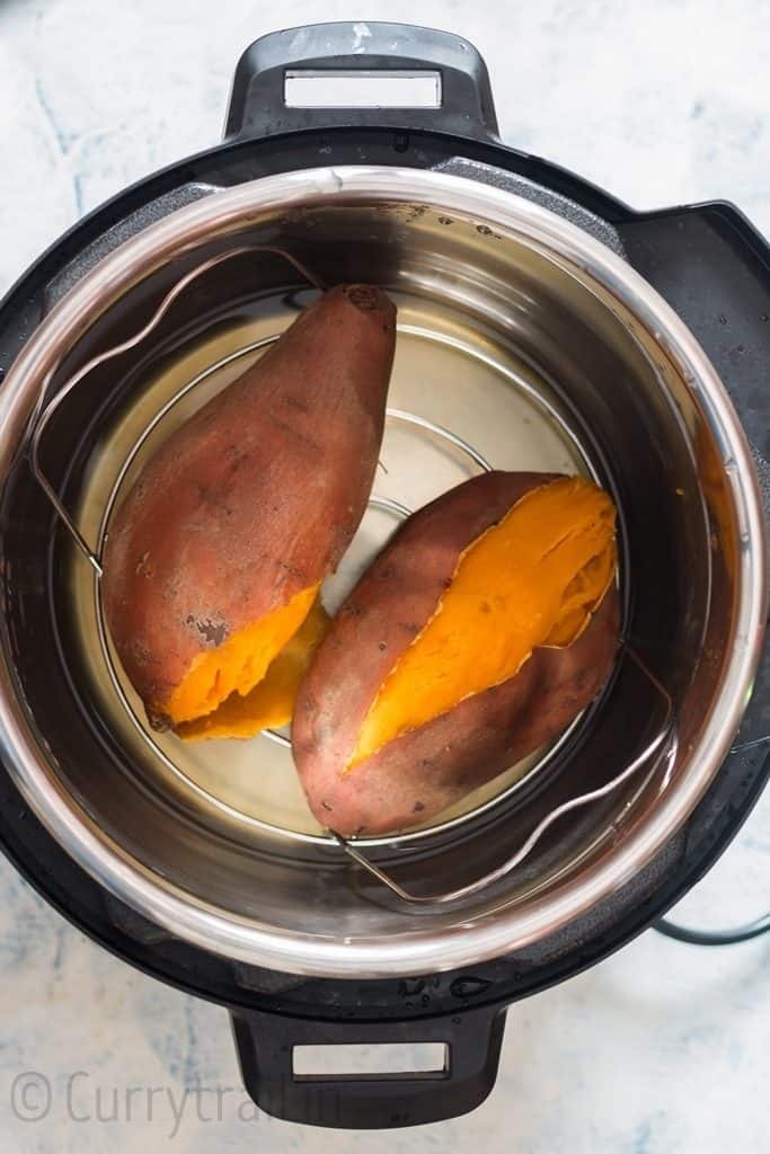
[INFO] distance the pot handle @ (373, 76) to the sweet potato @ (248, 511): 13.3 centimeters
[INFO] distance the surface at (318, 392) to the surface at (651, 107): 19.4 centimeters
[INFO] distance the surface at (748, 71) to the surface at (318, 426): 23.2 centimeters
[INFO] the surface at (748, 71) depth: 62.7 centimeters
